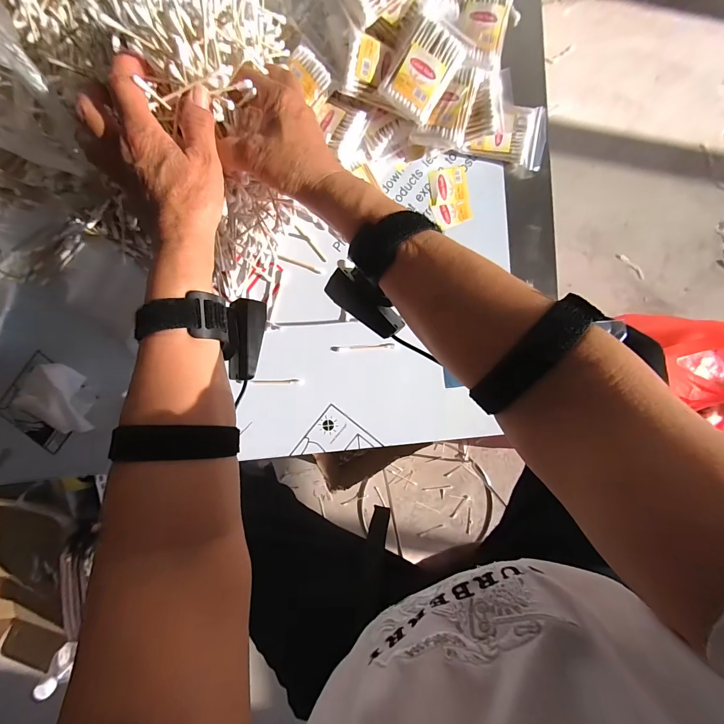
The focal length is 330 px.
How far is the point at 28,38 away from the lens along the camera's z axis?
1.157 ft

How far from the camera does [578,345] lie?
16.7cm

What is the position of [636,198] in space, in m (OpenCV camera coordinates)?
(0.699, -0.416, 0.847)

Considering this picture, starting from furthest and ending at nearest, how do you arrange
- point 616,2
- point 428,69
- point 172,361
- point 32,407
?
point 616,2 → point 32,407 → point 428,69 → point 172,361

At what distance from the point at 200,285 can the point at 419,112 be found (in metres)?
0.282

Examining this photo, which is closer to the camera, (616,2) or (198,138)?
(198,138)

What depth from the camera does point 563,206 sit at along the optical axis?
821mm

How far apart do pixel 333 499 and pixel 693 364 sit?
2.754 ft

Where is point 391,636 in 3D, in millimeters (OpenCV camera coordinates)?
(18, 168, 204)

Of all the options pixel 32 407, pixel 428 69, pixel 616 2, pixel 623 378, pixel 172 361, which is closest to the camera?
pixel 623 378

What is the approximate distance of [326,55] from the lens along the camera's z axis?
0.359 meters

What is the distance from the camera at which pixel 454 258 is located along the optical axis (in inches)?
8.05

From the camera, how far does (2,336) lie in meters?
0.391

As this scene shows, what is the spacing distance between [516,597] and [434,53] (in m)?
0.456

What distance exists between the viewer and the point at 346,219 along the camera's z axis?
9.36 inches

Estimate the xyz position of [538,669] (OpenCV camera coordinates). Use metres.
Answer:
(0.084, 0.147, 0.159)

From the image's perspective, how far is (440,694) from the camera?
0.523ft

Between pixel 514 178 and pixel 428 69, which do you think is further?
pixel 514 178

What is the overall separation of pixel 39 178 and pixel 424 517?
3.132 feet

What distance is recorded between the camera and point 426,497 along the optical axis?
88.3cm

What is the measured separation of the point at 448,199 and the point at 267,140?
0.743 ft

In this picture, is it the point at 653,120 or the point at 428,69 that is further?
the point at 653,120

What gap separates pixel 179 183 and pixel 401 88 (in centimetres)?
24.1
